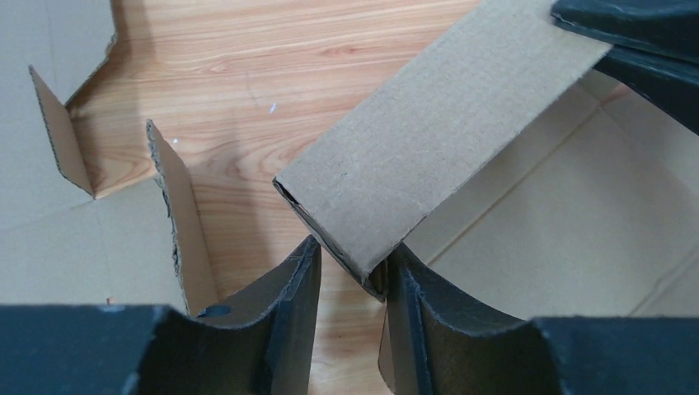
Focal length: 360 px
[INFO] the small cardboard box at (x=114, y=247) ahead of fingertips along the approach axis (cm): 2.9
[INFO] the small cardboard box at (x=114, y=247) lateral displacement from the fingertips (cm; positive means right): -14.1
